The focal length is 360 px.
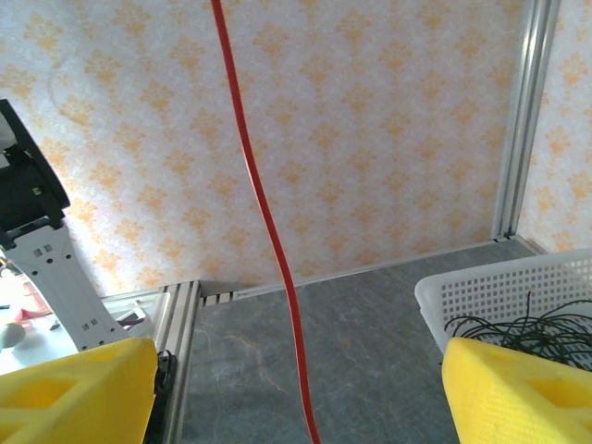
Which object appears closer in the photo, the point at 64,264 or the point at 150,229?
the point at 64,264

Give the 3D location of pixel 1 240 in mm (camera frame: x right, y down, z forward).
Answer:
(-295, 21, 354)

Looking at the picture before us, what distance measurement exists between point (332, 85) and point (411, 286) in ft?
1.346

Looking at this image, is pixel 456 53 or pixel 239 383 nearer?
pixel 239 383

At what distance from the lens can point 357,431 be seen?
482mm

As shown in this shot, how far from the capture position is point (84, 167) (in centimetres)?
67.6

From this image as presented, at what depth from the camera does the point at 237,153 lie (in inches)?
27.51

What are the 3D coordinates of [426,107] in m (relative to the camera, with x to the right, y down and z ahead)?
(0.247, -0.216, 0.701)

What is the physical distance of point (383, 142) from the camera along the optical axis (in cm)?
72.5

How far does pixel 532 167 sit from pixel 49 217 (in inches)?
33.09

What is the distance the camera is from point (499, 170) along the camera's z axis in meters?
0.787

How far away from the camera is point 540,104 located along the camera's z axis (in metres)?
0.691

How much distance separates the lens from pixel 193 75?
24.52 inches

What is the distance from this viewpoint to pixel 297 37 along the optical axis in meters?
0.615

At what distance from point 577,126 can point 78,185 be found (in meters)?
0.916

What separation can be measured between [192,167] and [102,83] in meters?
0.205

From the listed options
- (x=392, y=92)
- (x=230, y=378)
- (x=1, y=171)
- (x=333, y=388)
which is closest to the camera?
(x=1, y=171)

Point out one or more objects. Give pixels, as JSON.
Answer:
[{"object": "red cable", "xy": [271, 230]}]
